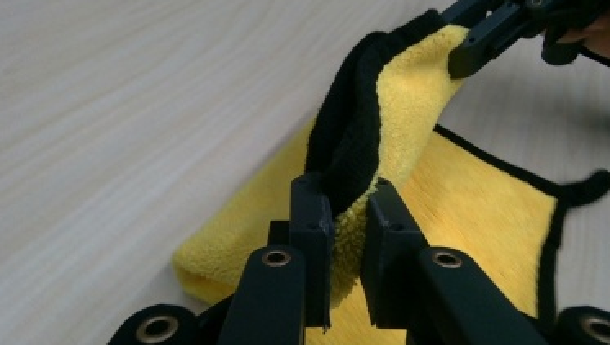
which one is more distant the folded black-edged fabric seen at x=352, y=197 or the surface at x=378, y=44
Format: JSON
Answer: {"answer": "surface at x=378, y=44"}
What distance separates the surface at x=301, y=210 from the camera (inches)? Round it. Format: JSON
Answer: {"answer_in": 3}
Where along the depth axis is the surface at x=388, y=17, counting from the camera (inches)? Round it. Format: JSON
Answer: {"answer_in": 14}
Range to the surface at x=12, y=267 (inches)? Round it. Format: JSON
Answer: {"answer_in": 6}
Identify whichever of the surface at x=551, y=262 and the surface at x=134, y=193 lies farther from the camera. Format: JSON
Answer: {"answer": "surface at x=551, y=262"}
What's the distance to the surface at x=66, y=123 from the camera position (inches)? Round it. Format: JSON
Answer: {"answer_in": 8}
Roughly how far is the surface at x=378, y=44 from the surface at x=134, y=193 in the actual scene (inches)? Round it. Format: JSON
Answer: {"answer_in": 6}
